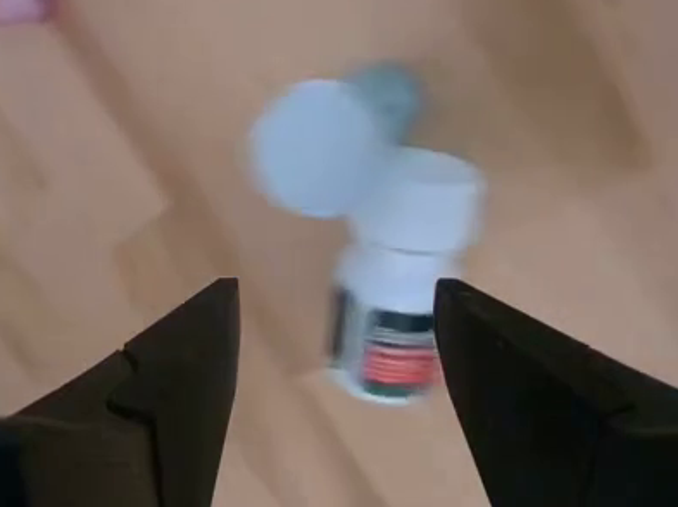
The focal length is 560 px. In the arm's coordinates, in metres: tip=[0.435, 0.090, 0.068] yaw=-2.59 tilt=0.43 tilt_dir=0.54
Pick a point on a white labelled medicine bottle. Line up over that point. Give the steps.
White labelled medicine bottle: pixel (397, 304)
Where the gripper would land: (377, 252)
Error right in the picture ~ 0.006 m
Error up in the picture ~ -0.012 m
Picture right, in the arm's axes = (cos(yaw), sin(yaw)) = (cos(-2.59), sin(-2.59)) = (-0.852, -0.524)
Picture up, in the arm's axes = (-sin(yaw), cos(yaw)) = (0.524, -0.852)
Move = error right * picture right + error up * picture up = 0.006 * (-0.852, -0.524) + (-0.012) * (0.524, -0.852) = (-0.011, 0.007) m
Target = tip + move = (0.435, 0.090) + (-0.011, 0.007) = (0.424, 0.097) m
Length of the move = sqrt((-0.011)**2 + 0.007**2) = 0.013 m
Lined up before moving (within 0.02 m)? 0.013 < 0.02, so yes
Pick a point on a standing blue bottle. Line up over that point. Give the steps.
Standing blue bottle: pixel (321, 149)
Where the gripper would land: (377, 252)
Error right in the picture ~ -0.008 m
Error up in the picture ~ 0.027 m
Picture right, in the arm's axes = (cos(yaw), sin(yaw)) = (cos(-2.59), sin(-2.59)) = (-0.852, -0.524)
Picture up, in the arm's axes = (-sin(yaw), cos(yaw)) = (0.524, -0.852)
Move = error right * picture right + error up * picture up = -0.008 * (-0.852, -0.524) + 0.027 * (0.524, -0.852) = (0.021, -0.019) m
Target = tip + move = (0.435, 0.090) + (0.021, -0.019) = (0.456, 0.071) m
Length of the move = sqrt(0.021**2 + (-0.019)**2) = 0.028 m
Lined up before moving (within 0.02 m)? 0.028 >= 0.02, so no
